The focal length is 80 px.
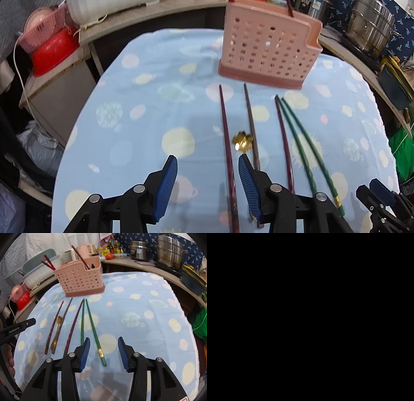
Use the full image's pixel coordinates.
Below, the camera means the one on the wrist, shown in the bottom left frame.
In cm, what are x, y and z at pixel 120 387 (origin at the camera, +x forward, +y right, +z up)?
(11.0, 3.2, -12.9)

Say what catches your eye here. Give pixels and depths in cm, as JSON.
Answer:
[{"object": "green chopstick", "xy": [95, 331], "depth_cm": 20.2}]

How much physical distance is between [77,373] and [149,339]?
17.9 cm

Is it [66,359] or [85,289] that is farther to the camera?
[85,289]

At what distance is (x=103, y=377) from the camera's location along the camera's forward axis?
0.424ft

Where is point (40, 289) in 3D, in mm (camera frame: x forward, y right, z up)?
(451, -501, 240)

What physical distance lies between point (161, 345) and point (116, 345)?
0.107 m

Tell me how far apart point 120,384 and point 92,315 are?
0.643 feet

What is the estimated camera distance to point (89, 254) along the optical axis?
69.2 cm

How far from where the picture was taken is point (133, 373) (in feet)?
0.407

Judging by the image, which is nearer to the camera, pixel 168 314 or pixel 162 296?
pixel 168 314

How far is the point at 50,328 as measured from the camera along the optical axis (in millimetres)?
236

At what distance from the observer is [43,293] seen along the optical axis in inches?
20.70

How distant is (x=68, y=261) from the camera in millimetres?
697

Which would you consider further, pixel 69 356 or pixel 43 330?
pixel 43 330

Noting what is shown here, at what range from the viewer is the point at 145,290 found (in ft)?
0.891

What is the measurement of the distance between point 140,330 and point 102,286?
0.727 ft

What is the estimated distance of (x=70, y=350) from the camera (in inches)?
6.98
